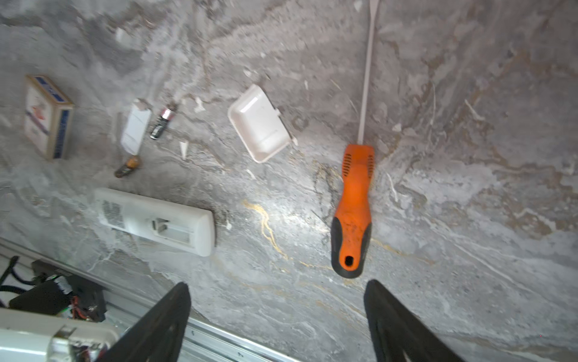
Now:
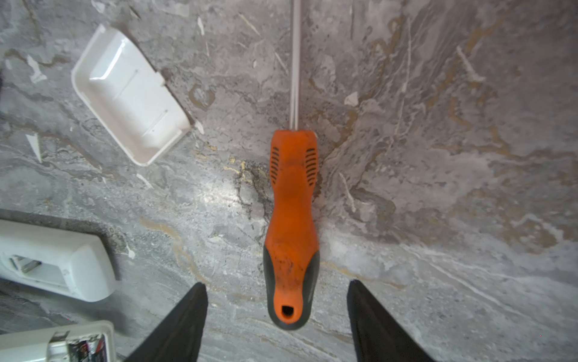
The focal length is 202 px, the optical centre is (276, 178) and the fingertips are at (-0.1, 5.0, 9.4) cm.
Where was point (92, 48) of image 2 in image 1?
[246, 95]
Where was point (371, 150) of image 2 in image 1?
[410, 160]
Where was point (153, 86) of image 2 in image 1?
[272, 116]
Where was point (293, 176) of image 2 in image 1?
[359, 171]
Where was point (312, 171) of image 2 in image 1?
[371, 170]
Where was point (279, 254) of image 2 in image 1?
[347, 220]
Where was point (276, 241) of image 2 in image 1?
[345, 211]
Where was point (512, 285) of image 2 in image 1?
[521, 265]
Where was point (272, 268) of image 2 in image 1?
[340, 230]
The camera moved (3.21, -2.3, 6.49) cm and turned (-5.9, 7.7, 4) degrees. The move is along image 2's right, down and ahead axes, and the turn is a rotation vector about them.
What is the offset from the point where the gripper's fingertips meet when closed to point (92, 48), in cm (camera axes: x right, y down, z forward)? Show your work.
In image 1: (246, 95)
Lens distortion: small
Without the rotation = (246, 95) rotated by (5.9, -7.7, -4) degrees = (208, 70)
Disparity in x = 208 - 92 = 116 px
Pixels from centre = 208 - 276 = -68 px
Depth = (focal length * move right - pixels from centre * move ahead) / disparity = (202 * 3.21 - (-68) * 6.49) / 116 = (648.42 - (-441.32)) / 116 = 1089.74 / 116 = 9.4 cm
Right of the camera ≈ -8.5 cm
Down from the camera ≈ -5.7 cm
Offset = (right, down, depth) - fingertips = (-8.5, -5.7, 9.4) - (-0.1, 5.0, 9.4) = (-8.4, -10.7, 0.0) cm
Is that point where the fingertips would close? no
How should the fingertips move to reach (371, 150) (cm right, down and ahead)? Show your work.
In image 1: (410, 160)
Lens distortion: small
Without the rotation = (410, 160) rotated by (5.9, -7.7, -4) degrees = (374, 133)
Disparity in y = 133 - 150 = -17 px
Pixels from centre = 133 - 178 = -45 px
Depth = (focal length * move down - pixels from centre * move ahead) / disparity = (202 * (-2.3) - (-45) * 6.49) / (-17) = (-464.6 - (-292.05)) / (-17) = -172.55 / (-17) = 10.2 cm
Right of the camera = (x - centre x) * depth / focal length = (371 - 276) * 10.2 / 202 = 4.8 cm
Down from the camera = (y - centre y) * depth / focal length = (150 - 178) * 10.2 / 202 = -1.4 cm
Offset = (right, down, depth) - fingertips = (4.8, -1.4, 10.2) - (-0.1, 5.0, 9.4) = (4.9, -6.4, 0.8) cm
Is that point where the fingertips would close? no
